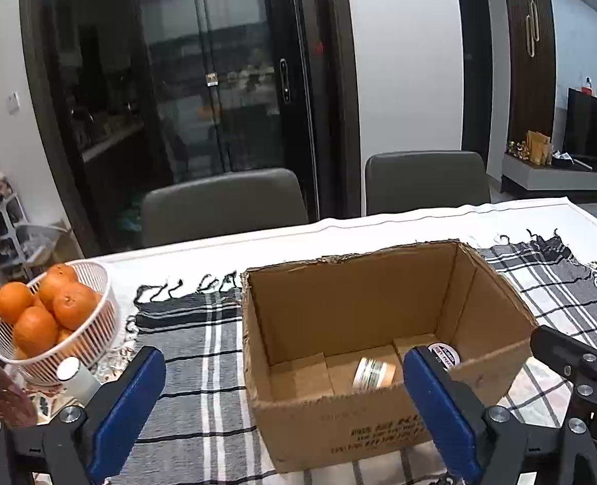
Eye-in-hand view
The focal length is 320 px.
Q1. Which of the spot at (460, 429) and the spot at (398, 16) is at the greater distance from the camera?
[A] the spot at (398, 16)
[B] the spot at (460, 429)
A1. [A] the spot at (398, 16)

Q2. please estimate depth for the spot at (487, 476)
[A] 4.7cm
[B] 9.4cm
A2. [A] 4.7cm

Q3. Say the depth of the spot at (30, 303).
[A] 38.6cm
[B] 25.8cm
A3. [A] 38.6cm

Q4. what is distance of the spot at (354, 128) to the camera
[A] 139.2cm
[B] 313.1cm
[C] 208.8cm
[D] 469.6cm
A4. [A] 139.2cm

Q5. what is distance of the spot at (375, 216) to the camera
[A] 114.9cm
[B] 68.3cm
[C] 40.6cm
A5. [B] 68.3cm

